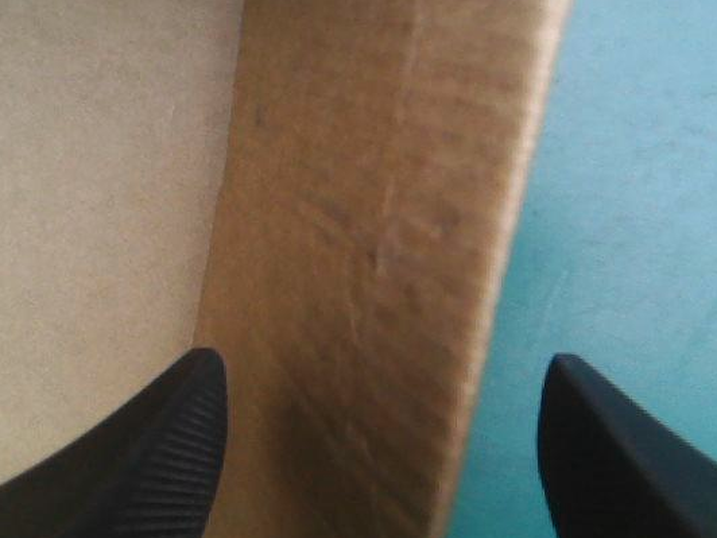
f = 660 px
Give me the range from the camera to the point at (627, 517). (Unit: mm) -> Looks like 86mm.
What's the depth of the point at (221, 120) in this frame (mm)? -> Depth: 185mm.
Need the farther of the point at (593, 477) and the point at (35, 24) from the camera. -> My answer is the point at (35, 24).
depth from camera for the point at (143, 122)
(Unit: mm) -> Somewhere near 187mm.
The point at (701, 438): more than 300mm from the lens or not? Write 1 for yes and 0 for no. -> 0
